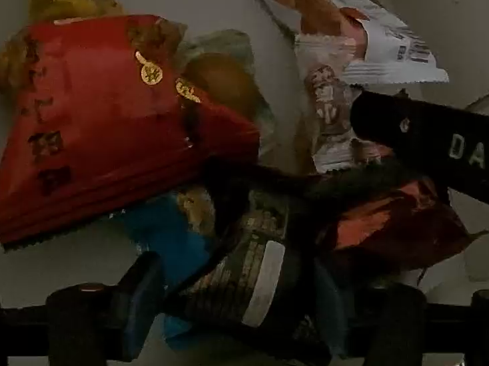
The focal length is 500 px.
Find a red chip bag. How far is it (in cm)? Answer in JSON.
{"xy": [109, 128], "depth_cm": 16.5}
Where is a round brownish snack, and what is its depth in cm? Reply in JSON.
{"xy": [220, 74], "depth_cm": 22.2}
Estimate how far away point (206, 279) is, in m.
0.139
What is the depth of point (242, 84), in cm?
22.5
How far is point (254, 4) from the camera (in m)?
0.278
